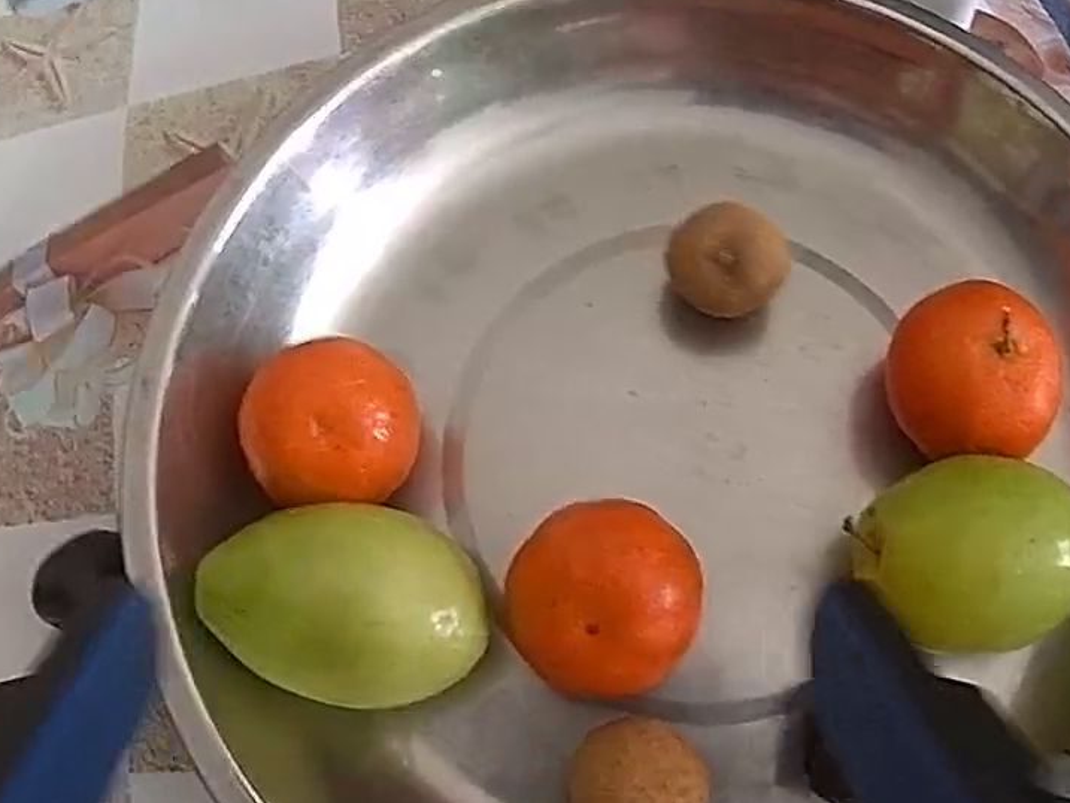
the brown fruit seen at (724,255) width across - 0.025 metres
the green apple seen at (982,545) depth from viewpoint - 0.142 metres
the bowl/the brown fruit seen at (724,255) farther from lens - the bowl
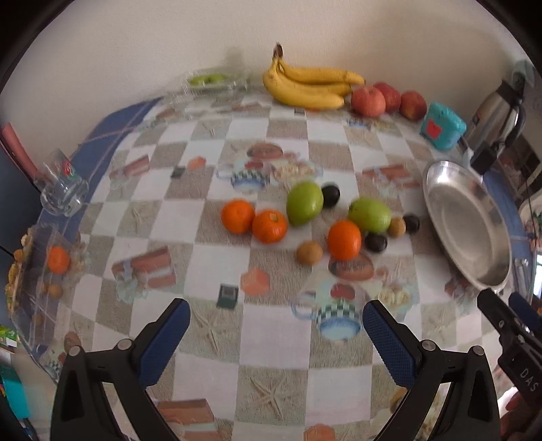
the green fruit seen at (305,198) width across - 0.042 metres
the firm orange seen at (345,234) depth from viewpoint - 0.191 metres
the steel bowl/the green fruit seen at (305,198) farther from lens - the steel bowl
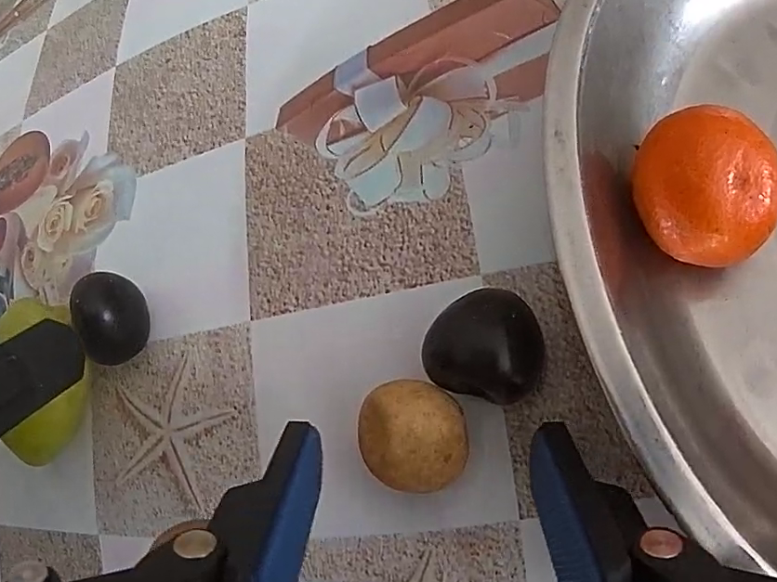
the dark fruit seen at (481,346) width across - 0.026 metres
the dark fruit seen at (481,346) depth from viewpoint - 0.118 metres
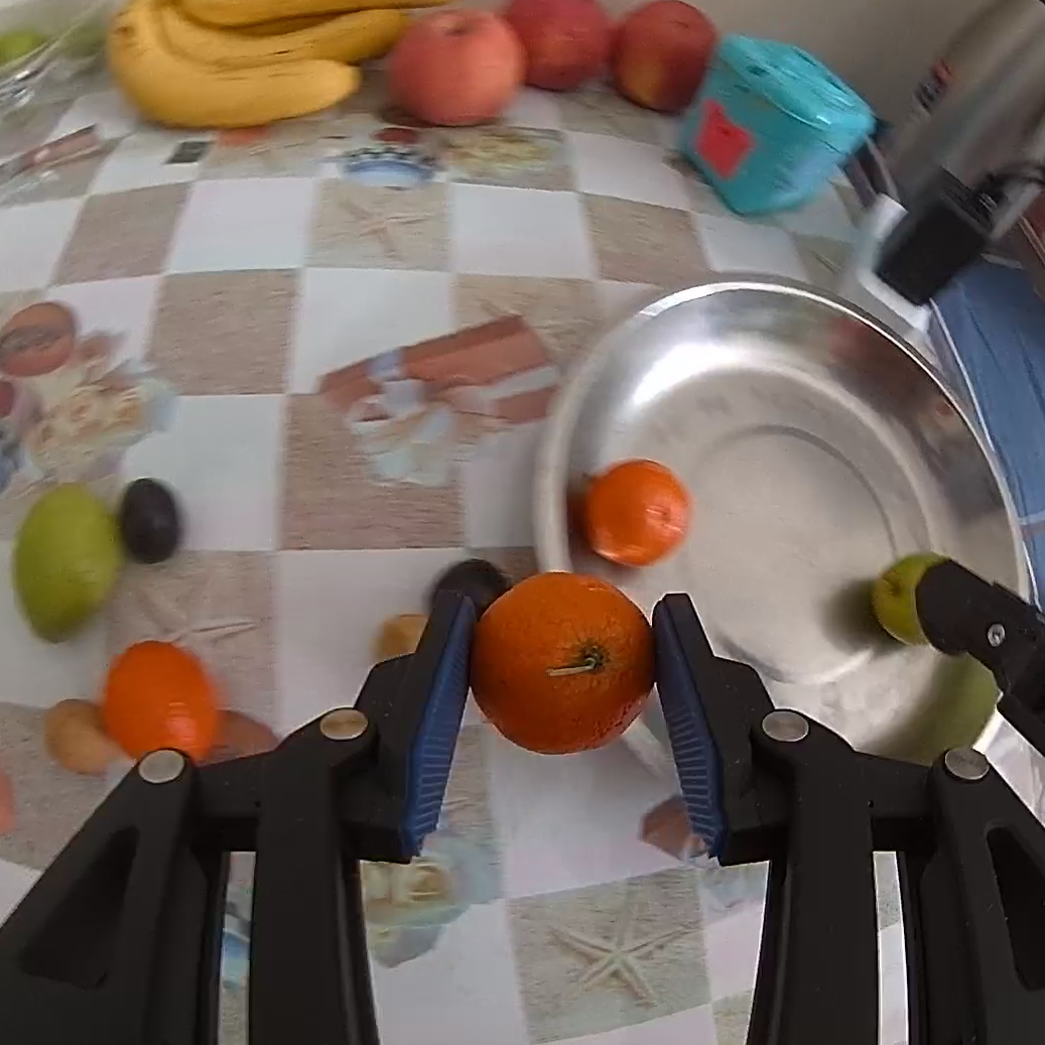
the tangerine seen at (637,506) width across - 0.036 metres
the tangerine seen at (637,506) depth from viewpoint - 0.200 metres
